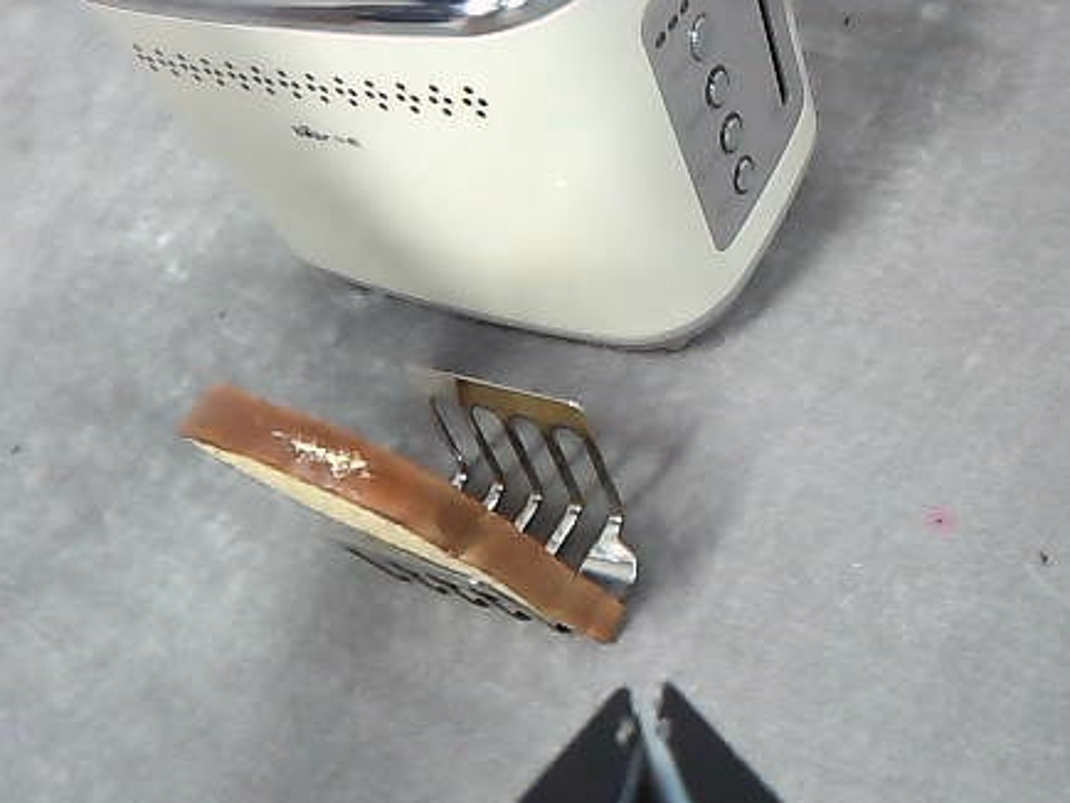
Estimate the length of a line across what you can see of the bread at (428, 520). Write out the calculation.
Real size ≈ 16.1 cm
Edges: (195, 404), (623, 618)
Apparent size = √((623 − 195)² + (618 − 404)²) = 479 px
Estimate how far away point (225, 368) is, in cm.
54.2
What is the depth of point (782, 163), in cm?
44.3
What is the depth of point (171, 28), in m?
0.39
